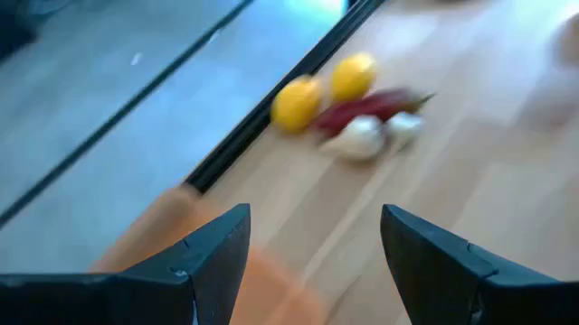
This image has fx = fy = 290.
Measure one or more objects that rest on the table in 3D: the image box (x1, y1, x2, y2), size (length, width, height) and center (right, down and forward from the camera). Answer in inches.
white garlic bulb: [320, 116, 384, 160], [2.6, 1.7, 1.5], [2.8, -0.8, 13.0] in
white garlic bulb: [385, 112, 423, 152], [2.1, 1.2, 1.2], [5.4, -1.6, 13.1] in
yellow lemon: [271, 76, 322, 133], [2.7, 1.8, 1.8], [0.5, -2.5, 14.1] in
yellow lemon: [331, 52, 376, 102], [2.7, 1.6, 1.7], [3.2, -3.8, 14.4] in

